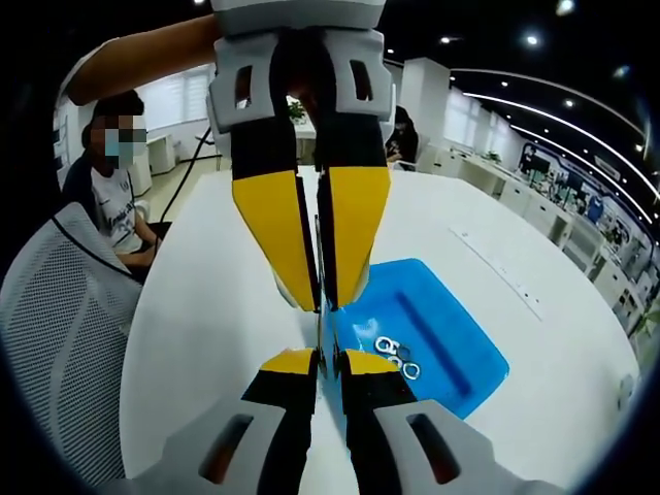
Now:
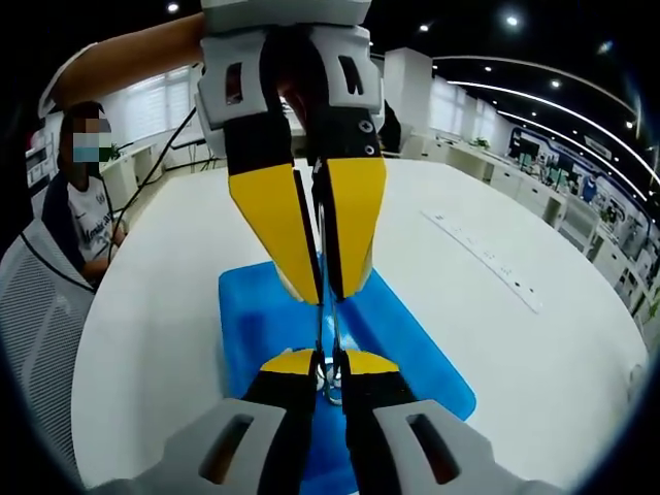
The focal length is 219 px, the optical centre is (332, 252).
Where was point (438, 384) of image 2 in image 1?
[483, 358]
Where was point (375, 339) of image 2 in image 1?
[432, 330]
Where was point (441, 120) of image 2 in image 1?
[455, 131]
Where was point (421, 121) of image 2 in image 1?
[437, 132]
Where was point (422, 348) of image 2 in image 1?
[472, 333]
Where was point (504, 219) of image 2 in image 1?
[516, 238]
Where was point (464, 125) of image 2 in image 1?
[477, 137]
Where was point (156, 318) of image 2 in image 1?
[231, 314]
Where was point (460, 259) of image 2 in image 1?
[483, 272]
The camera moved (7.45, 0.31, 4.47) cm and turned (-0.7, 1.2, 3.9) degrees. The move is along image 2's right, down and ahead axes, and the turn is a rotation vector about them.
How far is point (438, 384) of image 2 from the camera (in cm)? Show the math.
In image 1: (483, 358)
Lens distortion: too large to triangulate
Depth ~ 10.7 cm
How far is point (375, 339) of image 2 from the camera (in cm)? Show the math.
In image 1: (432, 330)
Lens distortion: too large to triangulate
Depth ~ 16.8 cm
